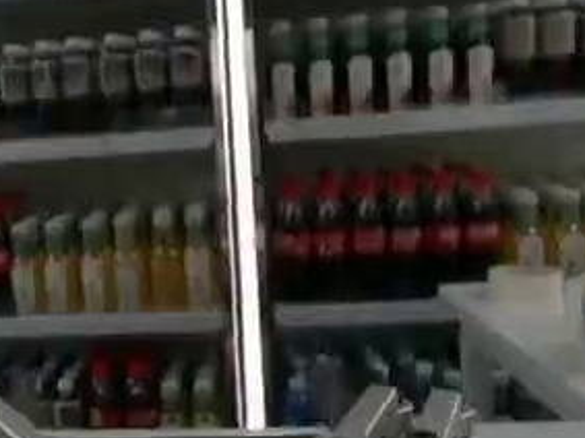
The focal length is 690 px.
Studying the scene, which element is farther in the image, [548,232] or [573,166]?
[573,166]

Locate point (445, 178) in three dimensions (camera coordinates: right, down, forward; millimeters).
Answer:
(292, -78, 1437)

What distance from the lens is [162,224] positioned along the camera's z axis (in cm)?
135.1

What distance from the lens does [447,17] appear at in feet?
4.539

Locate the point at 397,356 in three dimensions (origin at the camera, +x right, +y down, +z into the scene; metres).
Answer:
(0.204, 0.276, 1.434)

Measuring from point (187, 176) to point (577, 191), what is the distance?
827 millimetres

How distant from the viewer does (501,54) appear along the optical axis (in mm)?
1387

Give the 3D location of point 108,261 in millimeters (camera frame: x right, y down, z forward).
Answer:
(-371, 85, 1344)

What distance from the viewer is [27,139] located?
136.6 centimetres

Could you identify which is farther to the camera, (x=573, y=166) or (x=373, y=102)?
(x=573, y=166)

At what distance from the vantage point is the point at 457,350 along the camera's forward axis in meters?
1.475

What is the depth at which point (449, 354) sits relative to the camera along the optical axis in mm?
1476

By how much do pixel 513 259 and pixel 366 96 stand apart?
411mm

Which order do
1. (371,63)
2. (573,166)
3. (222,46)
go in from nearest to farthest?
(222,46)
(371,63)
(573,166)

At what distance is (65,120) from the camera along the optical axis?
1.372 meters

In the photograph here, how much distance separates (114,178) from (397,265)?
28.07 inches

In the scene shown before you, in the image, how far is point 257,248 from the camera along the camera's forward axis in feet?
4.057

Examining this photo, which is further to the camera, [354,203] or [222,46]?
[354,203]

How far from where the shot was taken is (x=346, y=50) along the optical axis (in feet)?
4.531

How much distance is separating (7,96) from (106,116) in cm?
21.1

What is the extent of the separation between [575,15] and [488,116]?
0.806 ft

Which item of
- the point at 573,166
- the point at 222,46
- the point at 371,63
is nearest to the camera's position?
the point at 222,46

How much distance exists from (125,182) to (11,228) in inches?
14.48
